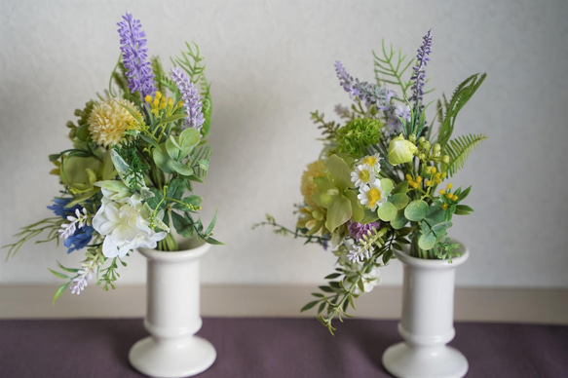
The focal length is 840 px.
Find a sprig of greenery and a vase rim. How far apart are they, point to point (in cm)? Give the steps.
Sprig of greenery: at (456, 105), depth ≈ 73.5 cm
Vase rim: at (434, 262), depth ≈ 76.3 cm
Offset across the image ≈ 14.0 cm
Depth offset = 76.3 - 73.5 = 2.8 cm
Distance = sqrt(offset across the image^2 + depth offset^2) = sqrt(14.0^2 + 2.8^2) = 14.3 cm
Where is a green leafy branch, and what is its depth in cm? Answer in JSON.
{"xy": [288, 231], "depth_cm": 86.8}
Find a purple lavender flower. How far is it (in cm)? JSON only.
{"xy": [135, 56], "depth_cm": 72.5}
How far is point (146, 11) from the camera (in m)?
0.860
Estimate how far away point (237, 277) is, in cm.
92.7
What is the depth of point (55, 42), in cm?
86.4
